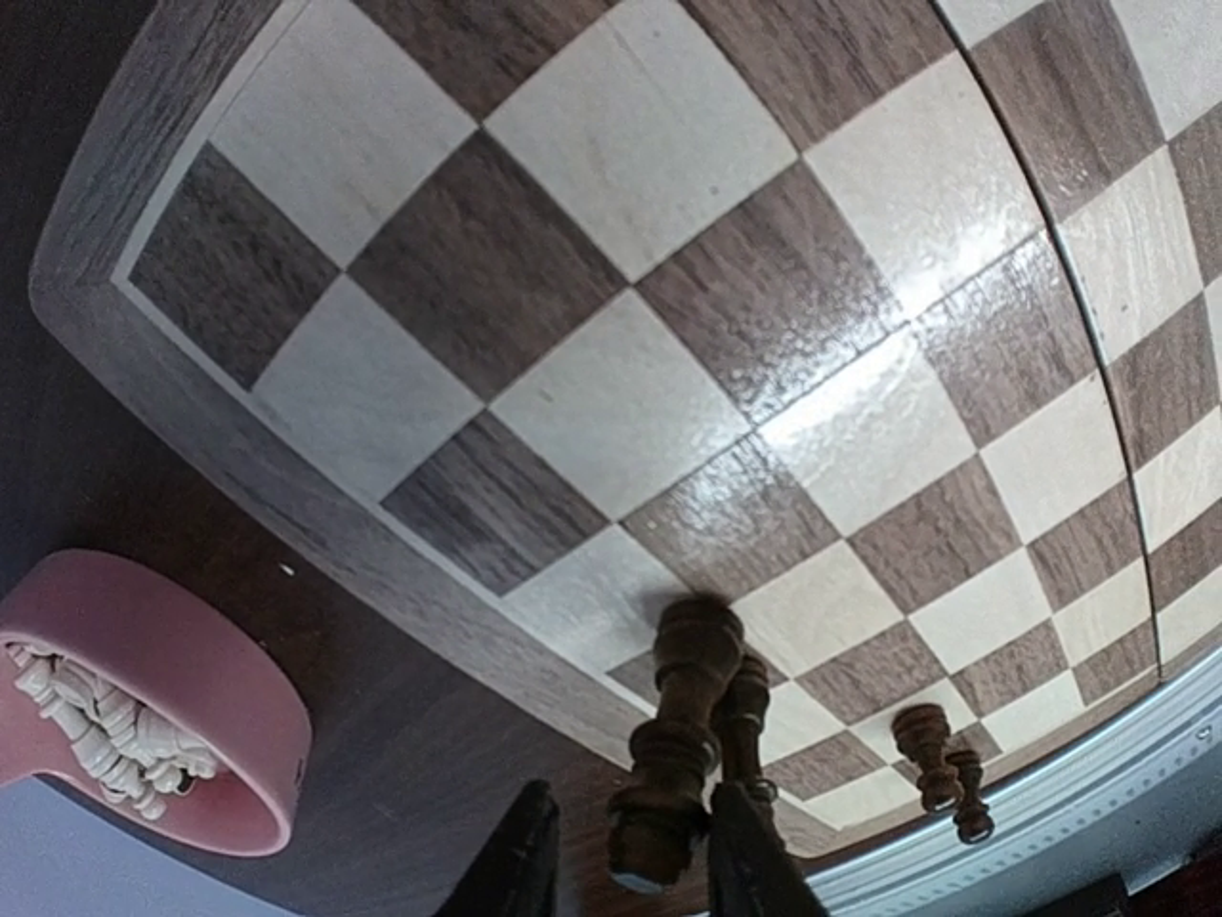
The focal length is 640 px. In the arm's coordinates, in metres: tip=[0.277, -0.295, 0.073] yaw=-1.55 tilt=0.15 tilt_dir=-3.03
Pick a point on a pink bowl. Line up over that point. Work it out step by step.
Pink bowl: pixel (100, 610)
Going straight down, the gripper lands at: (635, 811)
Offset right in the picture ≈ -0.146 m
Offset up in the picture ≈ -0.008 m (as if seen from straight overhead; perspective puts the point's pixel above the landing spot)
Picture right, in the arm's axes = (cos(yaw), sin(yaw)) = (cos(-1.55), sin(-1.55)) = (0.021, -1.000)
Picture up, in the arm's axes = (-sin(yaw), cos(yaw)) = (1.000, 0.021)
Move = offset right × picture right + offset up × picture up = -0.146 × (0.021, -1.000) + (-0.008) × (1.000, 0.021) = (-0.011, 0.146) m
Target = tip + move = (0.277, -0.295) + (-0.011, 0.146) = (0.266, -0.149) m
Distance to move = √((-0.011)² + 0.146²) = 0.146 m
Lined up before the move (within 0.02 m)? 0.146 ≥ 0.02, so no
